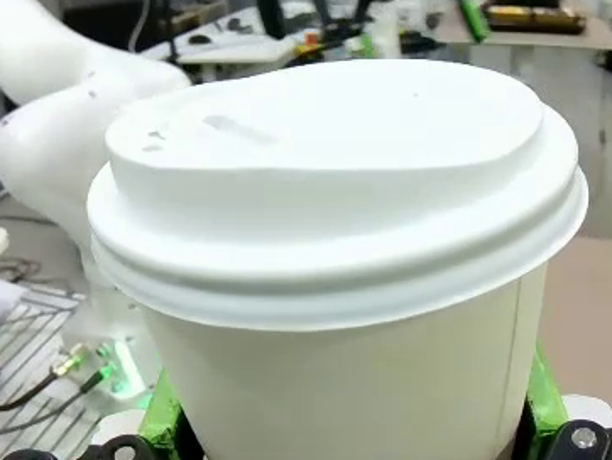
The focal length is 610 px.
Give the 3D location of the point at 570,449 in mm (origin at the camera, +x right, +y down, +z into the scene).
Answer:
(45, 38, 95)

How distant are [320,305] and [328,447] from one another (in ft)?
0.10

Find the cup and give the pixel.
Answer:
[344,317]

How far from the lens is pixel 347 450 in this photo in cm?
9.1

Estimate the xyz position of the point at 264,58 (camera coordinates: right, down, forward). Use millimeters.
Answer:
(-145, -591, 2074)

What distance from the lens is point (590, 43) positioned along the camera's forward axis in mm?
1688

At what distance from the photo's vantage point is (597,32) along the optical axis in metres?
1.80

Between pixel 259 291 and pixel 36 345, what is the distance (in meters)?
0.90

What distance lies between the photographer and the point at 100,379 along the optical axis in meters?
0.76

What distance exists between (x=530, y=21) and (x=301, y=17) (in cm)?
109.0

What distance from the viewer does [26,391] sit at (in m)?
0.77

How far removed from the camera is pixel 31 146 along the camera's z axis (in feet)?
1.83

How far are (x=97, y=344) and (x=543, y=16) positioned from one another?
1738 millimetres

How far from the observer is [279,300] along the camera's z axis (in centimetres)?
7.5

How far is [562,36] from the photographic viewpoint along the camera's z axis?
174.0 cm
